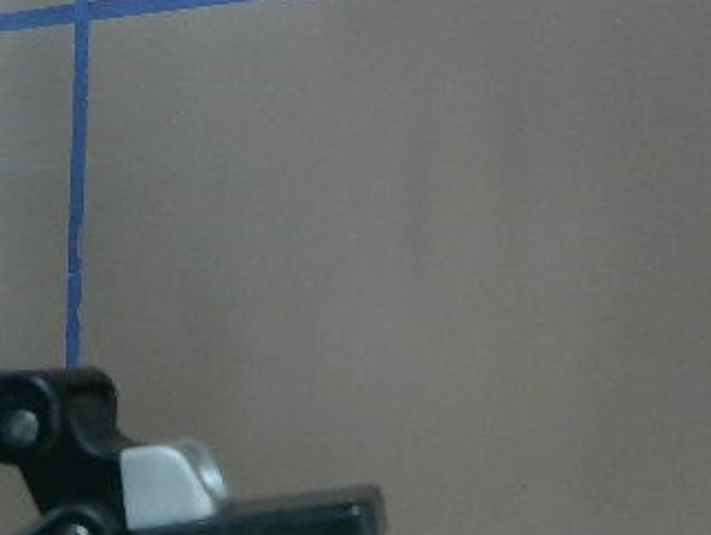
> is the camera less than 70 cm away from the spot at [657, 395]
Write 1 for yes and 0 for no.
1
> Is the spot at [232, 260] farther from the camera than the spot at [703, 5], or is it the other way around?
The spot at [232, 260]
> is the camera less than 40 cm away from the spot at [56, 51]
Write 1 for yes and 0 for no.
0
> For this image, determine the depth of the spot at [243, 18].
47.4 cm
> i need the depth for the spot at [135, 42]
50.6 cm
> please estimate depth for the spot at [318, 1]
45.3 cm
